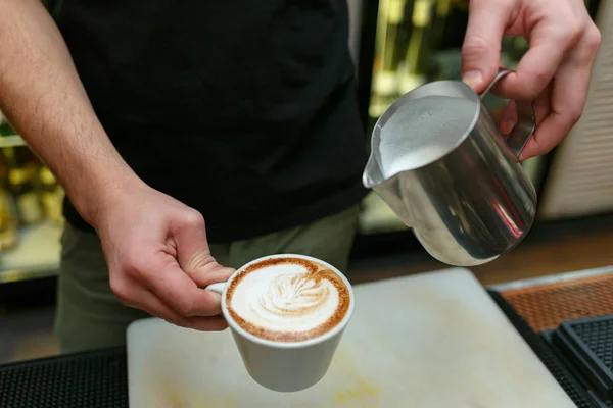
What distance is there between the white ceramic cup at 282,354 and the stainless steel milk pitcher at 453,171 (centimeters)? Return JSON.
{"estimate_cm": 14.8}
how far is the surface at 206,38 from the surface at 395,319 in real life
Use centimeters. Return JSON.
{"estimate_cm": 26.5}
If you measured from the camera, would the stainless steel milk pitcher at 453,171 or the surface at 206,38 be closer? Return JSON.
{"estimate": "stainless steel milk pitcher at 453,171"}
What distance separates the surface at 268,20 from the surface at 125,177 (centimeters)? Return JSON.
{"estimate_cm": 17.2}
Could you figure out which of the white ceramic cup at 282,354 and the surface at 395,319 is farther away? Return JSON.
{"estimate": "surface at 395,319"}
